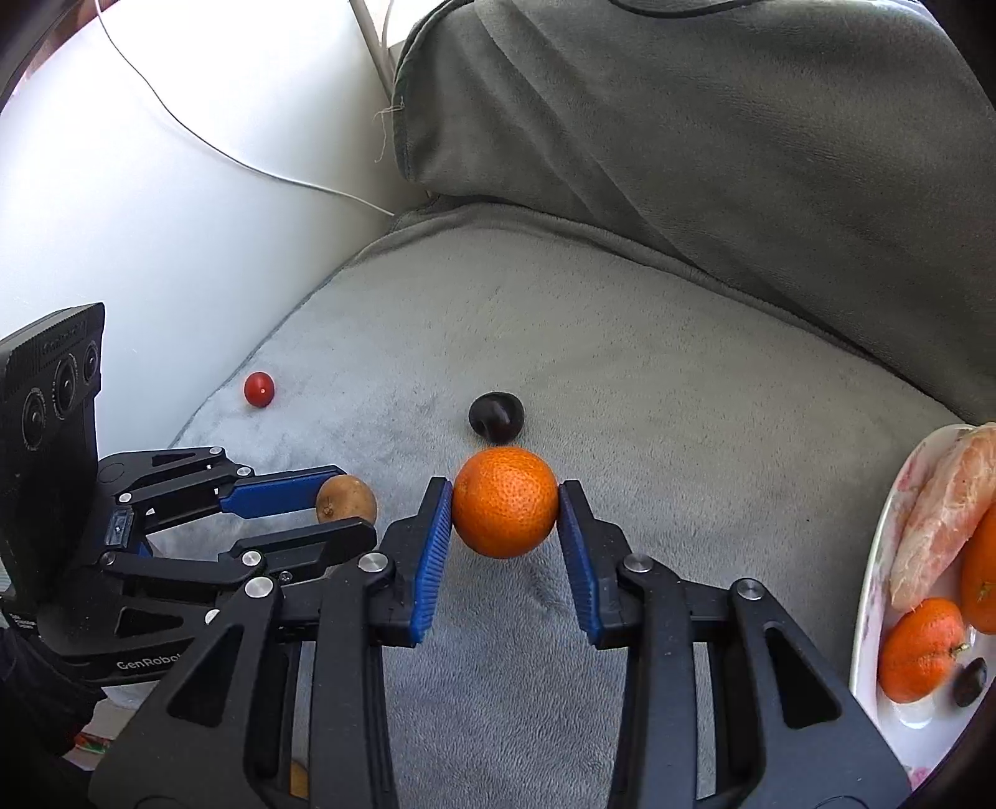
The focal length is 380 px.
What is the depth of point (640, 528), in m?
0.135
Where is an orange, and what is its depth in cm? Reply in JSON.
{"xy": [505, 501], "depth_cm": 10.6}
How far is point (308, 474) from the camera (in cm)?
14.9
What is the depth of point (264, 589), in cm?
6.3
